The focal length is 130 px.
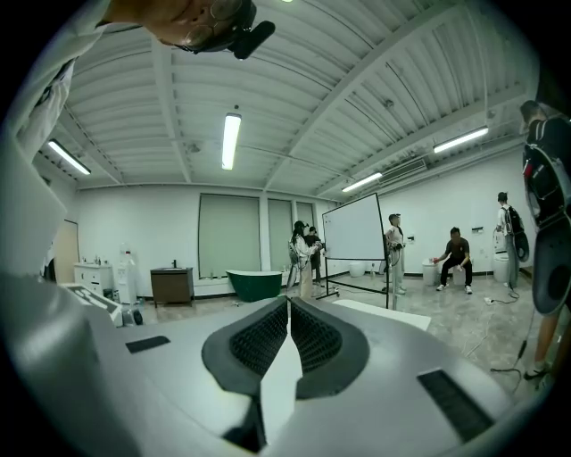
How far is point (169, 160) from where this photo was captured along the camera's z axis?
9.238ft

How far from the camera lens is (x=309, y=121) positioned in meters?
2.32

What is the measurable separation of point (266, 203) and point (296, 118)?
110.91 inches

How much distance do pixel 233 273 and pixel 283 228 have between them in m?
2.27

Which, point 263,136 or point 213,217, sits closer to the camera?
point 263,136

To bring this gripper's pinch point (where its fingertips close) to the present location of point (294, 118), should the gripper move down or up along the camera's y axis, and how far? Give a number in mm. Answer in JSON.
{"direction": "up", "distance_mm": 2306}

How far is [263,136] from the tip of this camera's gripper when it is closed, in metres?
3.43

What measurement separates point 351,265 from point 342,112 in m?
4.53

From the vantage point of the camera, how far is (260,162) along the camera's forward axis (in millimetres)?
3487

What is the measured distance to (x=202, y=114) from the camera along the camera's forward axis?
76.41 inches

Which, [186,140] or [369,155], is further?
[369,155]

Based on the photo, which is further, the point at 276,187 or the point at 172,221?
the point at 276,187

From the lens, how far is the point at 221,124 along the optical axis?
2.27 metres

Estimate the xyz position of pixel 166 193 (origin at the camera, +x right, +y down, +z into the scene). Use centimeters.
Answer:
(-380.2, -109.2, 336.6)

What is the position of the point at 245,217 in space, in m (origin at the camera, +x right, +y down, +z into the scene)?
(-1.341, -0.341, 4.326)

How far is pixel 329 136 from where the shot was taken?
2.74 m

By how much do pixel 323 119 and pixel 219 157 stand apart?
2.68 m

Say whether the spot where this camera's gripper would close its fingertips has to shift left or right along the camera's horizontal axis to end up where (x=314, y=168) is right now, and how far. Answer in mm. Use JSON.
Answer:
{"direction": "right", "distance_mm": 838}

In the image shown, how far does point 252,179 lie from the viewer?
427.2 cm

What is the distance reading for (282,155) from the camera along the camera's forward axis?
3025 mm

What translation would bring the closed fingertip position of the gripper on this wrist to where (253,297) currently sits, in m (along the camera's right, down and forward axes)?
(-0.842, 1.771, 3.121)

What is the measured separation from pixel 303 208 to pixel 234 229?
2.73 m

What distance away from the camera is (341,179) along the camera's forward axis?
408.8 cm

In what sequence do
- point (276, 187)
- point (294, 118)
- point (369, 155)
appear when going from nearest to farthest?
point (294, 118)
point (369, 155)
point (276, 187)

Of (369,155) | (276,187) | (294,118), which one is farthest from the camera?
(276,187)

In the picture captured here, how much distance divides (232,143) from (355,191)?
15.215 ft

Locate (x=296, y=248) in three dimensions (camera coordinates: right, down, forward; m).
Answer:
(0.225, 0.463, 2.944)
